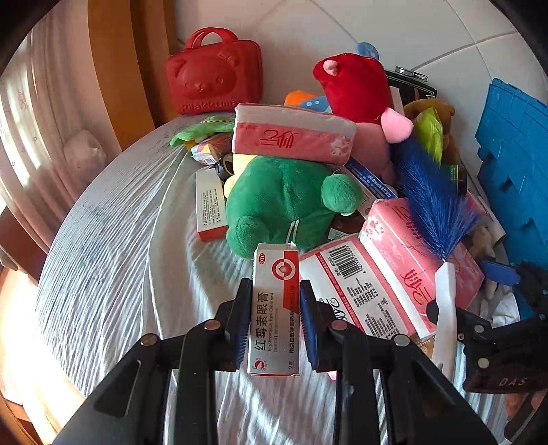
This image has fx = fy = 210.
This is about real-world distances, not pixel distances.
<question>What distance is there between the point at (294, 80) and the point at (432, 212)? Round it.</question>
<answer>approximately 25 inches</answer>
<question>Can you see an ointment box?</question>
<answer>yes</answer>
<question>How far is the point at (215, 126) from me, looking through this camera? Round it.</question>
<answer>approximately 12 inches</answer>
